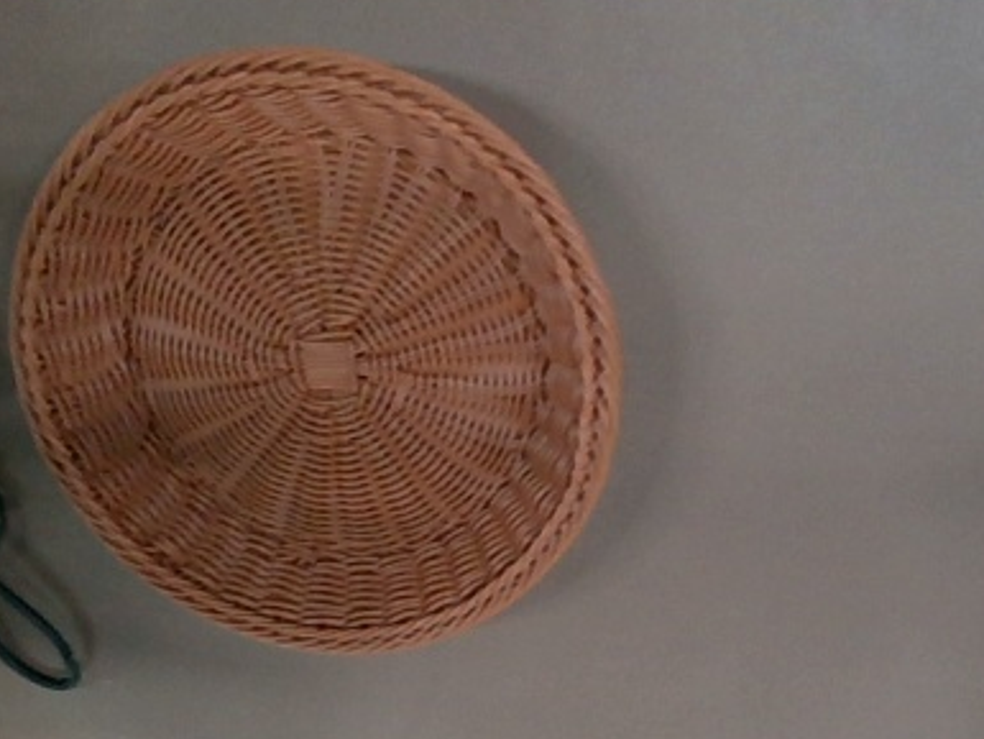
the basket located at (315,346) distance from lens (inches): 19.6
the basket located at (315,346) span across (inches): 11.4
